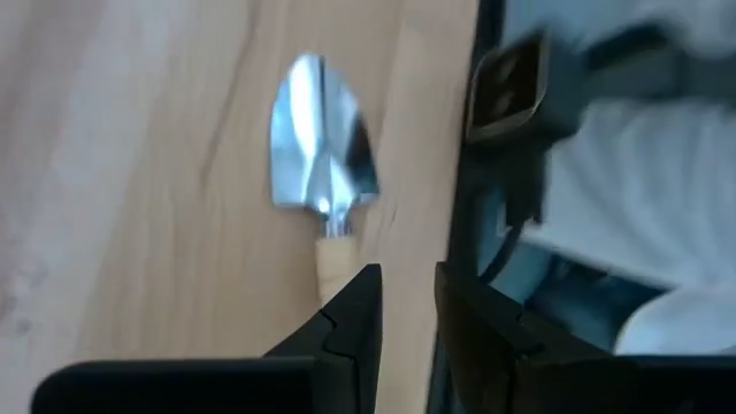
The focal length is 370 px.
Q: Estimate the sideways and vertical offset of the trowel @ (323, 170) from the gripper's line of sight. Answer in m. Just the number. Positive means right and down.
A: -0.031, -0.016
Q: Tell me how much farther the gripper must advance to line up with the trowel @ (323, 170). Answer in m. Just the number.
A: 0.062
